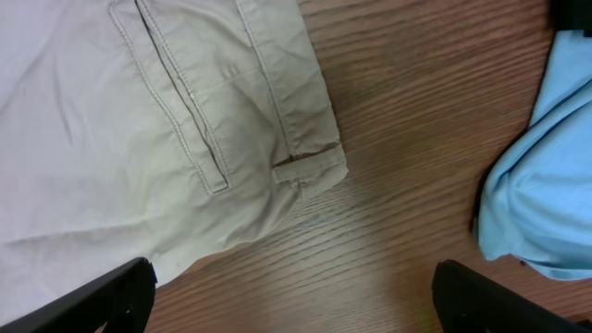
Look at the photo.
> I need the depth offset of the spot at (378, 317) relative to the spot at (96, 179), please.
5.5 centimeters
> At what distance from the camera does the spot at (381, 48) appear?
21.1 centimeters
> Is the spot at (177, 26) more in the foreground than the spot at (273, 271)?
yes
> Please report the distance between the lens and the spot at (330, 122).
22.4 centimeters
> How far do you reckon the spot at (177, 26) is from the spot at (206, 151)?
9.1 centimeters
